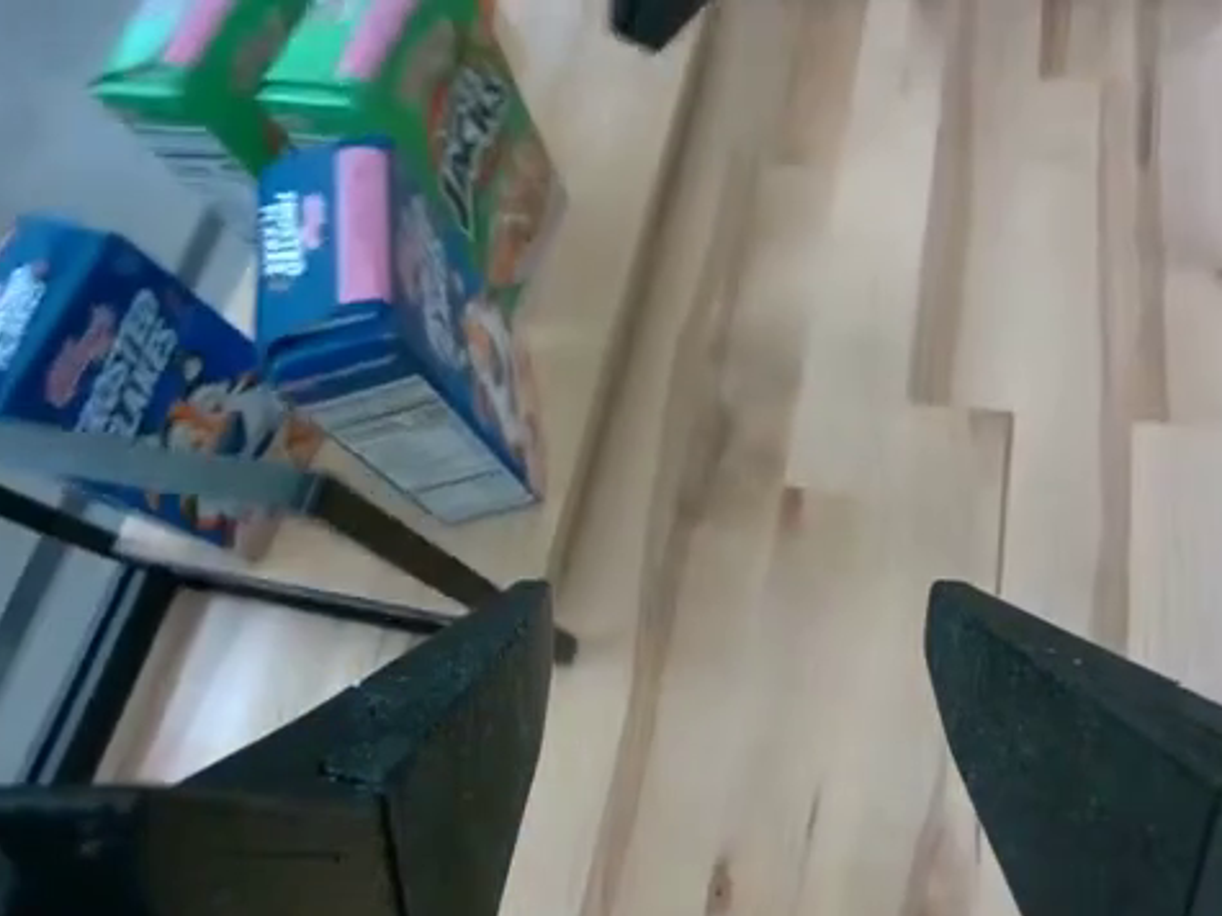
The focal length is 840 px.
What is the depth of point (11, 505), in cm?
31.0
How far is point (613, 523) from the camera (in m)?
0.36
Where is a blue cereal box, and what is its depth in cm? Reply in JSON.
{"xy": [387, 338], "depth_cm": 21.4}
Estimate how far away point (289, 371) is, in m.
0.22
